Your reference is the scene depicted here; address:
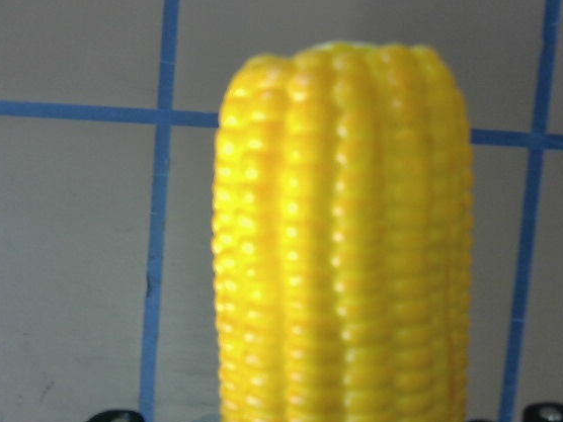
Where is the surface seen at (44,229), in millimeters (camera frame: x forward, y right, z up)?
(305, -154, -12)

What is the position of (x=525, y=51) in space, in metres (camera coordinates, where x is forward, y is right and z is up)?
(0.289, 0.151, 0.099)

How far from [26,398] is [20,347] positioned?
35 millimetres

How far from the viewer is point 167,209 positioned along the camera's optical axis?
0.302 metres

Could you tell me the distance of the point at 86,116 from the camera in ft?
0.983

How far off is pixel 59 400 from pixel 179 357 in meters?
0.087

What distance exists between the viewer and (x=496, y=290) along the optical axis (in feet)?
0.982

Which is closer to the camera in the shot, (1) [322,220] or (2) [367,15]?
(1) [322,220]

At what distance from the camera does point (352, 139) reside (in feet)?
0.275

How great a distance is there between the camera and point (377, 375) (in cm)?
8.8

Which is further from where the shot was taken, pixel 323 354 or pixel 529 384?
pixel 529 384

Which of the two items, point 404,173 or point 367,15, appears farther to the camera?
point 367,15

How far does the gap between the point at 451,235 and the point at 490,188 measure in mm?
229

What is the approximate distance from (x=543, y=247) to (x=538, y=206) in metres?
0.026

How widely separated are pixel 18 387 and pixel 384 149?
0.325 meters

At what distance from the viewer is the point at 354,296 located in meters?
0.086

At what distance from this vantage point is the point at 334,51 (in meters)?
0.090

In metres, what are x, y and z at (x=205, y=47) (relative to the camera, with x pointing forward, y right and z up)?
(0.295, -0.048, 0.103)

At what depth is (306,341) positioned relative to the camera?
8.7 cm

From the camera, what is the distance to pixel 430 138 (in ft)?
0.284

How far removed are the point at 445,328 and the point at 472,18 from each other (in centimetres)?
25.8
